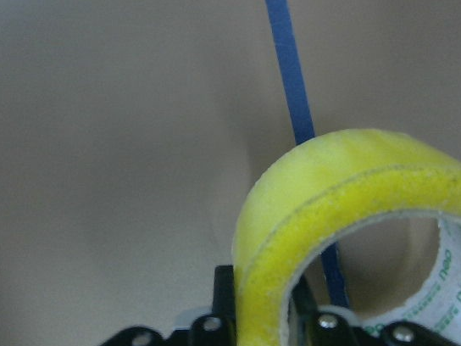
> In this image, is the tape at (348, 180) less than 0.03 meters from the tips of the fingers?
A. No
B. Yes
A
